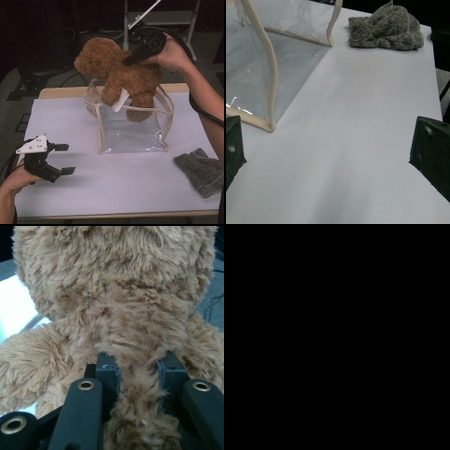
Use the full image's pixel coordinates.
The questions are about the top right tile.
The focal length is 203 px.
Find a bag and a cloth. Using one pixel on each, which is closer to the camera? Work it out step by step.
Bag: at (227, 70), depth ≈ 31.5 cm
Cloth: at (386, 28), depth ≈ 41.7 cm
Compare the depths: 31.5 < 41.7
Answer: bag
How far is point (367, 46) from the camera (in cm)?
40.9
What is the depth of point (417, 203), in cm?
19.6
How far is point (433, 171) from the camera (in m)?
0.083
